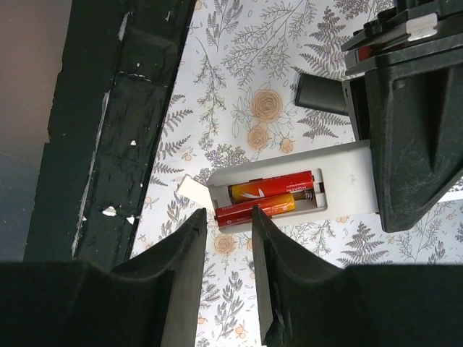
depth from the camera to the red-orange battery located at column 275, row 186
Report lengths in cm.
15 cm
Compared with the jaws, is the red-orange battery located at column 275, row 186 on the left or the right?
Right
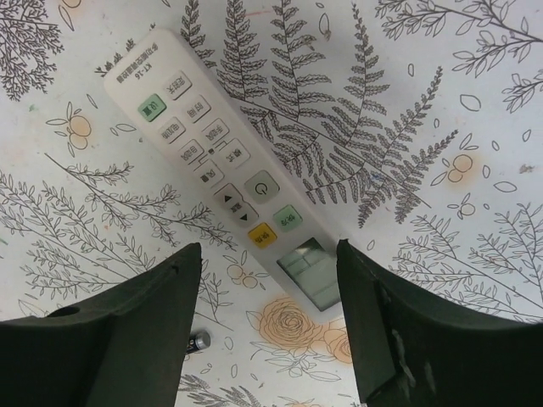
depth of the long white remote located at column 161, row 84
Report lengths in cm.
13 cm
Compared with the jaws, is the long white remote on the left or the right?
Left
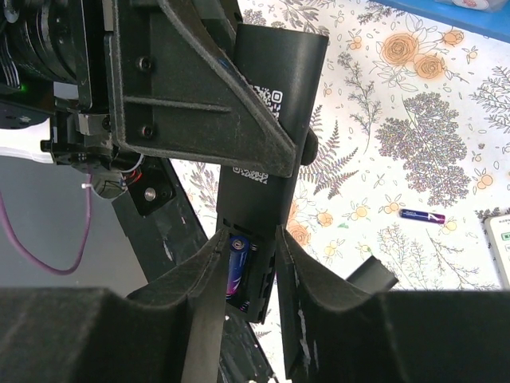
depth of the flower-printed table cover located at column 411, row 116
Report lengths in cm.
36 cm
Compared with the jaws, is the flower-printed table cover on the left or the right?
Right
